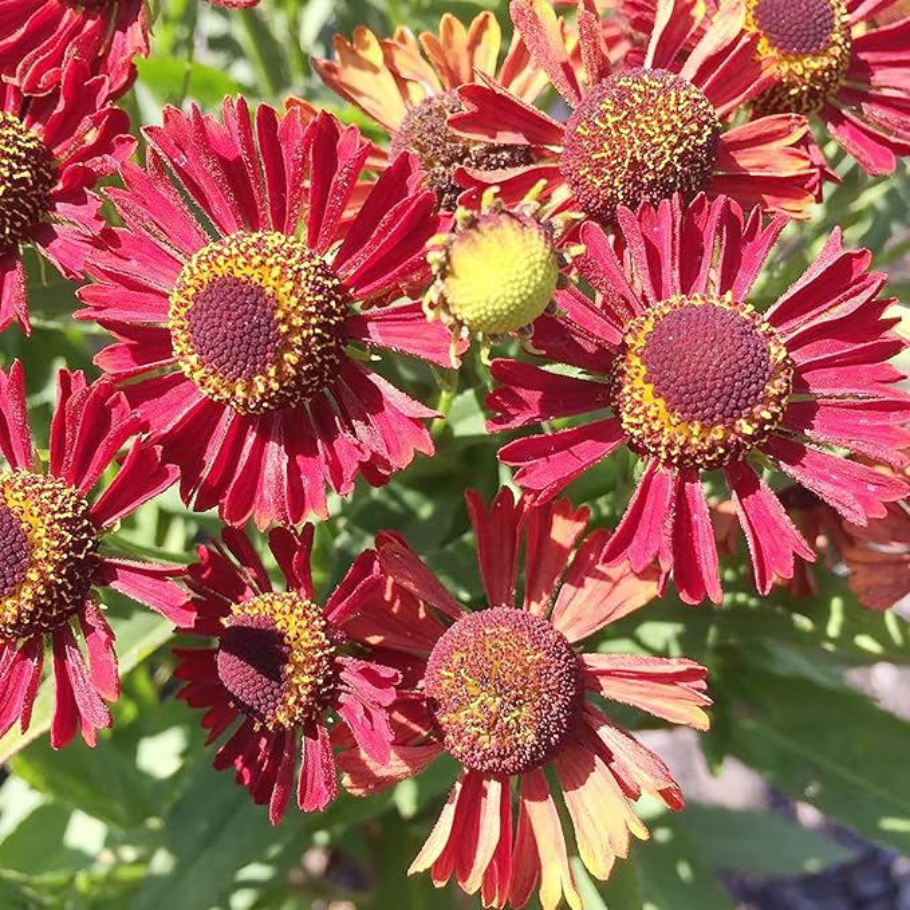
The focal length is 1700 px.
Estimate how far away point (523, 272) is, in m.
0.162
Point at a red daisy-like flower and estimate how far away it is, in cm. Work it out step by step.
Pixel: (267, 308)
Endpoints: (231, 99), (299, 522)
Span in pixels = √((299 - 231)² + (522 - 99)²) = 428 px
Physical span ≈ 4.7 cm
Distance = focal length × physical span / span in pixels = 1700 × 4.7 / 428 = 18.7 cm
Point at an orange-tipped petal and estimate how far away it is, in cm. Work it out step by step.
Pixel: (597, 810)
Endpoints: (571, 743), (611, 870)
Span in pixels = √((611 - 571)² + (870 - 743)²) = 133 px
Physical span ≈ 1.5 cm
Distance = focal length × physical span / span in pixels = 1700 × 1.5 / 133 = 19.2 cm
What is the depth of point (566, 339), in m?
0.184
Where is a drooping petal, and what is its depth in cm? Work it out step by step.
Pixel: (764, 527)
Endpoints: (736, 461), (787, 578)
Span in pixels = √((787 - 736)² + (578 - 461)²) = 128 px
Physical span ≈ 1.4 cm
Distance = focal length × physical span / span in pixels = 1700 × 1.4 / 128 = 18.6 cm
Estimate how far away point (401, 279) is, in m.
0.184
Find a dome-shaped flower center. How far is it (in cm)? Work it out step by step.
Pixel: (701, 381)
Endpoints: (619, 417), (783, 345)
Span in pixels = √((783 - 619)² + (417 - 345)²) = 179 px
Physical span ≈ 1.9 cm
Distance = focal length × physical span / span in pixels = 1700 × 1.9 / 179 = 18.0 cm
